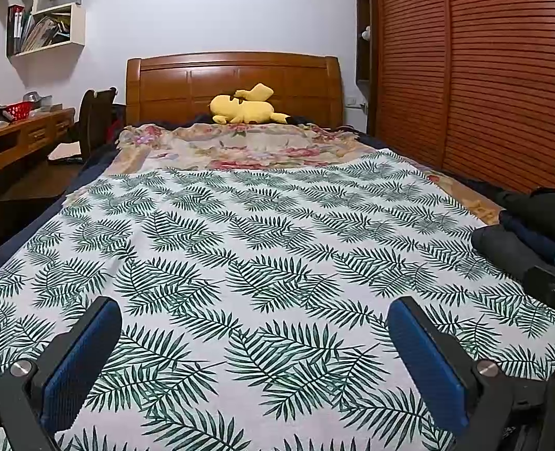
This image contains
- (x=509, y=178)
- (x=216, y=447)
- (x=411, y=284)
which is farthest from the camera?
(x=509, y=178)

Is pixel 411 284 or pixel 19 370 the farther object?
pixel 411 284

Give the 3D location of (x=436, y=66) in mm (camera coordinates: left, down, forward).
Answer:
(-709, -679, 1161)

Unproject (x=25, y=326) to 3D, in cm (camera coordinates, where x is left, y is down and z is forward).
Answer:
(36.9, 15.5, 35.2)

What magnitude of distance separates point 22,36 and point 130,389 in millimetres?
2169

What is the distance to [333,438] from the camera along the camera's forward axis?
267 mm

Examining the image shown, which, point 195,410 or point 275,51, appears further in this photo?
point 275,51

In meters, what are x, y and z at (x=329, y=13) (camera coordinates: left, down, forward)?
(-0.386, -1.434, 1.831)

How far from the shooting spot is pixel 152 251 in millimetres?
595

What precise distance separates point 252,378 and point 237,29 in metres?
2.041

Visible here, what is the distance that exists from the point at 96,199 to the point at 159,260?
1.421 ft

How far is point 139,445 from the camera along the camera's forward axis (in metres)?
0.238

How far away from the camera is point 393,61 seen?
1496 mm

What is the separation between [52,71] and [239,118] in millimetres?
1359

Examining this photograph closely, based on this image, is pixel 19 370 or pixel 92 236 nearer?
pixel 19 370

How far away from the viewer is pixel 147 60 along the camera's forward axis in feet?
5.616

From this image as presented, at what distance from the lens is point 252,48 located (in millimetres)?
1856

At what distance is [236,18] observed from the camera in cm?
174.9

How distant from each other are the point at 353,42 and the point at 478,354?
2166 mm

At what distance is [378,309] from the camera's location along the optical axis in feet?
1.529

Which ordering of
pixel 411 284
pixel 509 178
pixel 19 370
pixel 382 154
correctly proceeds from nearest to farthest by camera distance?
pixel 19 370, pixel 411 284, pixel 509 178, pixel 382 154

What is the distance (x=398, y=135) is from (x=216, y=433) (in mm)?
1622

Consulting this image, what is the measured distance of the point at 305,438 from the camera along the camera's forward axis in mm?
268
